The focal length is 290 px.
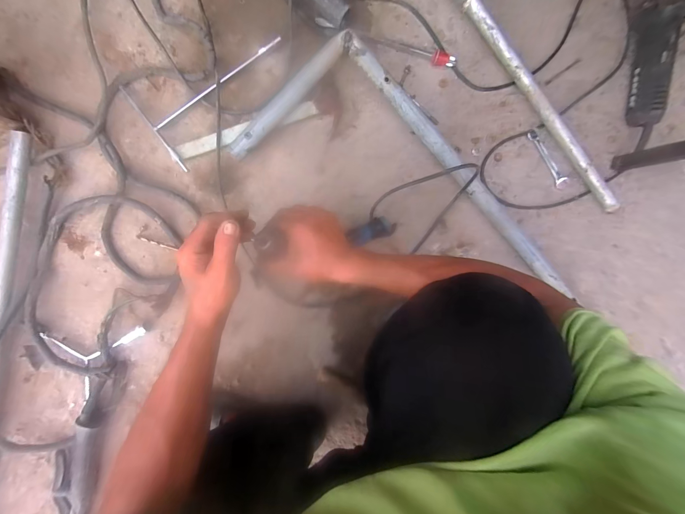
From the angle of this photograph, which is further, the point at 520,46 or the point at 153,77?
the point at 520,46

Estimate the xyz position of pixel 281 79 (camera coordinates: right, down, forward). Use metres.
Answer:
(-0.118, -0.339, 0.561)

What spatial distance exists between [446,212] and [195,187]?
1.642ft

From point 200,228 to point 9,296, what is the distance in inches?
20.06

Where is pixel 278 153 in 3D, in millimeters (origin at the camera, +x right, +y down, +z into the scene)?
(-124, -199, 561)

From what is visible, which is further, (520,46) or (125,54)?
(520,46)

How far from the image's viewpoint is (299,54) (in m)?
0.55

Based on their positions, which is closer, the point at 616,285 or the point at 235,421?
the point at 235,421

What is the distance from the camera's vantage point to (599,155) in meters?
0.64

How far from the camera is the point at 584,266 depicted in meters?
0.66

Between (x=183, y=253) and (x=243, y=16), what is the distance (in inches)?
19.30

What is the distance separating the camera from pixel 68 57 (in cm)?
52.7

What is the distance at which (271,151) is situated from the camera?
563 mm

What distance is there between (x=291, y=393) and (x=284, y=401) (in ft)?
0.07

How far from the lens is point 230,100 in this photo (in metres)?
0.55

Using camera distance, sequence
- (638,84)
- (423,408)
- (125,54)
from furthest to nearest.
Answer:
(638,84)
(125,54)
(423,408)

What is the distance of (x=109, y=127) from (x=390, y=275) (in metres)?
0.58

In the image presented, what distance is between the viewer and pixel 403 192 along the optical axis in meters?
0.59

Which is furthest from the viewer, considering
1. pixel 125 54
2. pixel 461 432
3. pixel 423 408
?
pixel 125 54

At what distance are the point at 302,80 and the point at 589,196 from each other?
643 millimetres

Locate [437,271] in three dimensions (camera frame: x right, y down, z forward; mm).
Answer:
(120, 18, 368)

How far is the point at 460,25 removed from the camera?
573mm

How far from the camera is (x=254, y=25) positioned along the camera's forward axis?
21.37 inches
